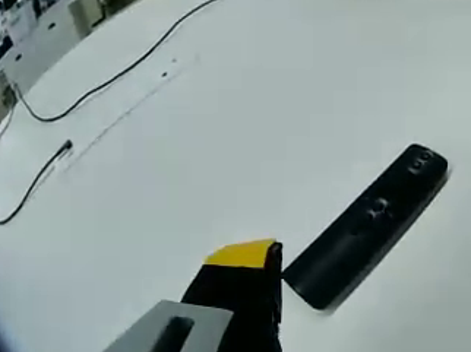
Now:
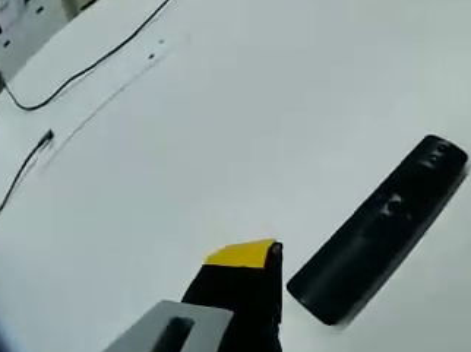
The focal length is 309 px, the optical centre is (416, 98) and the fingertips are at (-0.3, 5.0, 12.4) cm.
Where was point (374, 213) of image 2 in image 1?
[361, 213]
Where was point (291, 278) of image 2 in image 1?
[288, 268]
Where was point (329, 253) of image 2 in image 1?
[322, 247]
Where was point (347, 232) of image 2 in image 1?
[337, 229]
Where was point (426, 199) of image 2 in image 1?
[409, 201]
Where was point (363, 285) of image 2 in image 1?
[351, 273]
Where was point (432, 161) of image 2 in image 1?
[415, 167]
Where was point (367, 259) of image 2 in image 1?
[355, 252]
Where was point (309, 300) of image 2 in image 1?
[303, 288]
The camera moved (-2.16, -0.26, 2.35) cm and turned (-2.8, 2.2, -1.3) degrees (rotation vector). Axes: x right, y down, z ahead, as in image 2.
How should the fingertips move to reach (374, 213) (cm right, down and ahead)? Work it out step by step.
In image 1: (361, 213)
Lens distortion: small
Corrected for the turn = (361, 213) rotated by (2.8, -2.2, 1.3) degrees = (347, 196)
Parallax in x = 347 − 374 = -27 px
Pixels from centre = 347 − 416 = -69 px
Depth = (focal length × move right − pixels from centre × move ahead) / parallax = (309 × (-2.16) − (-69) × 2.35) / (-27) = (-667.44 − (-162.15)) / (-27) = -505.29 / (-27) = 18.7 cm
Right of the camera ≈ -2.7 cm
Down from the camera ≈ 7.3 cm
Offset = (right, down, depth) − fingertips = (-2.7, 7.3, 18.7) − (-0.3, 5.0, 12.4) = (-2.4, 2.3, 6.3) cm
Is that point where the fingertips would close? no
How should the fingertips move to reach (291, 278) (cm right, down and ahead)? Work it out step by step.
In image 1: (288, 268)
Lens distortion: large, but it has little effect on this depth
Corrected for the turn = (288, 268) rotated by (2.8, -2.2, 1.3) degrees = (274, 248)
Parallax in y = 248 − 278 = -30 px
Pixels from centre = 248 − 98 = 150 px
Depth = (focal length × move down − pixels from centre × move ahead) / parallax = (309 × (-0.26) − 150 × 2.35) / (-30) = (-80.34 − 352.5) / (-30) = -432.84 / (-30) = 14.4 cm
Right of the camera ≈ -7.1 cm
Down from the camera ≈ 10.2 cm
Offset = (right, down, depth) − fingertips = (-7.1, 10.2, 14.4) − (-0.3, 5.0, 12.4) = (-6.8, 5.2, 2.0) cm
Is that point where the fingertips would close? no
